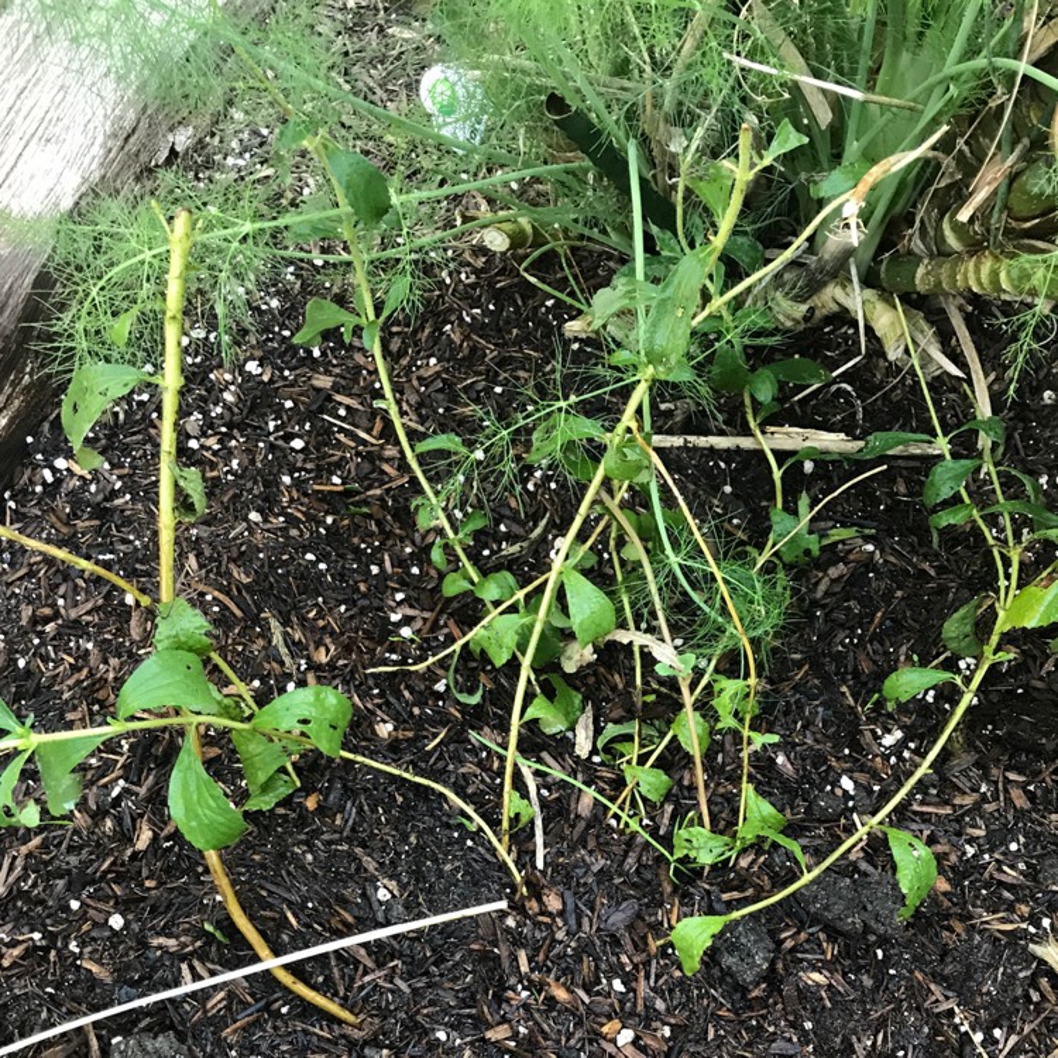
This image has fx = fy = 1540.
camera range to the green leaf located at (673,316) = 70.1 cm.
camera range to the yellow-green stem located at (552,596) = 81.0 cm.
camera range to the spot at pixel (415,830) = 87.4 cm.
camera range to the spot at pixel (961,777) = 89.3 cm.
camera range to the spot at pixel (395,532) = 93.9 cm.
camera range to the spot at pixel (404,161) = 102.8 cm.
